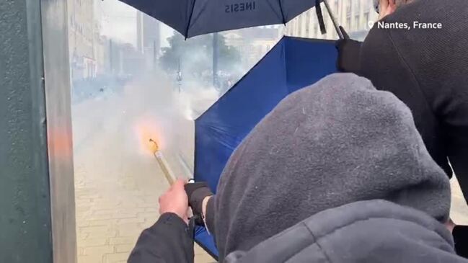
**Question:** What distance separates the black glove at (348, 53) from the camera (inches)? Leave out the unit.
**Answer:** 74.2

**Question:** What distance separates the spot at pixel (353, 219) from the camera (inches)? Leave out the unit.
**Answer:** 43.8

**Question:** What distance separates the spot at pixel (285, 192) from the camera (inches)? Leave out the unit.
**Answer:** 45.2

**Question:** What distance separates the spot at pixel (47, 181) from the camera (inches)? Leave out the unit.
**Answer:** 52.7

